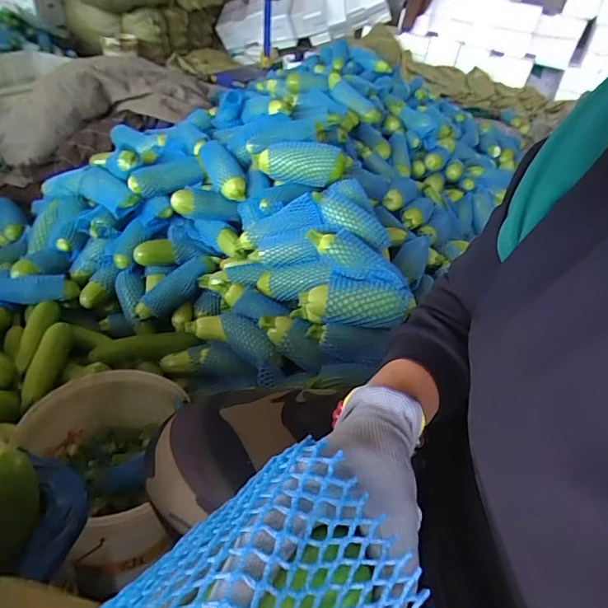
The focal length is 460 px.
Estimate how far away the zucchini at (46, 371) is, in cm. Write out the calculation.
Edges: (66, 323), (24, 410)
Physical size ≈ 19.0 cm
Apparent size = √((66 − 24)² + (410 − 323)²) = 97 px
Distance = focal length × physical size / apparent size = 460 × 19.0 / 97 = 90.1 cm
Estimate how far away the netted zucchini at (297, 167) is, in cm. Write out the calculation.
Edges: (256, 155), (347, 168)
Physical size ≈ 21.3 cm
Apparent size = √((347 − 256)² + (168 − 155)²) = 92 px
Distance = focal length × physical size / apparent size = 460 × 21.3 / 92 = 106.5 cm
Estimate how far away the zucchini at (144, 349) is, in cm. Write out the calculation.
Edges: (89, 352), (198, 343)
Physical size ≈ 23.7 cm
Apparent size = √((198 − 89)² + (352 − 343)²) = 109 px
Distance = focal length × physical size / apparent size = 460 × 23.7 / 109 = 100.0 cm
